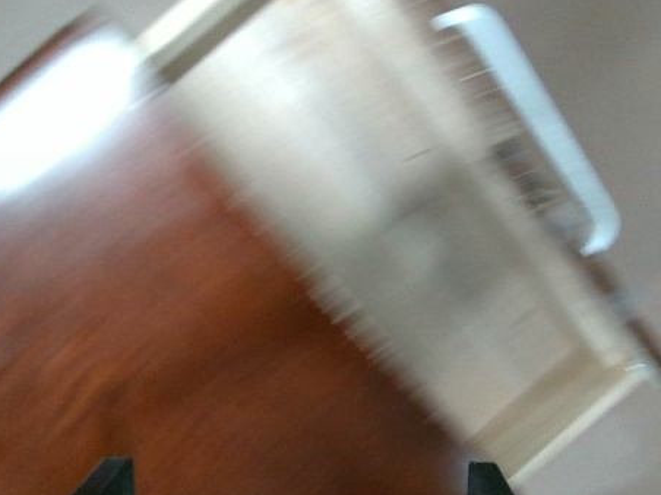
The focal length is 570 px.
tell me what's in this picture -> a blurry, tilted view of an open, pale drawer with a whitish handle, next to a shiny reddish-brown wooden surface.
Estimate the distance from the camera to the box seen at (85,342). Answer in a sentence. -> I'd say 23.9 cm.
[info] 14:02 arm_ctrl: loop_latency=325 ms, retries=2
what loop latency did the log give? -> the loop latency was 325 ms.
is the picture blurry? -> yes, it's quite blurry
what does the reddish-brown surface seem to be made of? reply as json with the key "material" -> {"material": "wood"}
